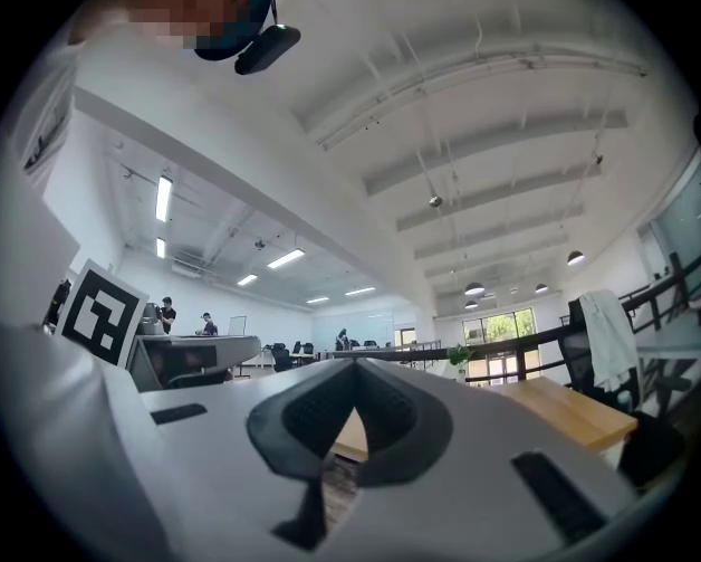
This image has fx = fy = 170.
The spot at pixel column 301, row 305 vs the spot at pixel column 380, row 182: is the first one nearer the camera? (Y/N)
N.
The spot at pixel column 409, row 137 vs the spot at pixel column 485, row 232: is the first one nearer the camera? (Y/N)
Y.
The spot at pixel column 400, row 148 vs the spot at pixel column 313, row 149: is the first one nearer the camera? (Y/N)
N.
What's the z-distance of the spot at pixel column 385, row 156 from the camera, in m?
2.25 meters.
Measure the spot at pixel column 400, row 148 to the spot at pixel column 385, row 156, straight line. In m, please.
0.26 meters.
